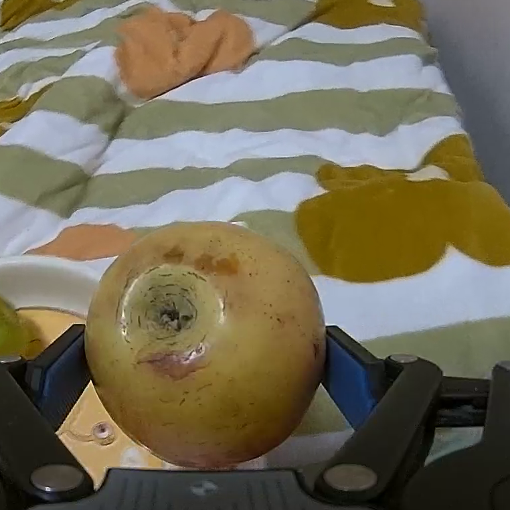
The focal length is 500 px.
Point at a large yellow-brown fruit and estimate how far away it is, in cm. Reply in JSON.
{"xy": [203, 321], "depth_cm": 10.7}
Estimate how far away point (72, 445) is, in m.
0.225
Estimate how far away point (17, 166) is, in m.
0.578
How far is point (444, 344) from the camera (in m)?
0.348
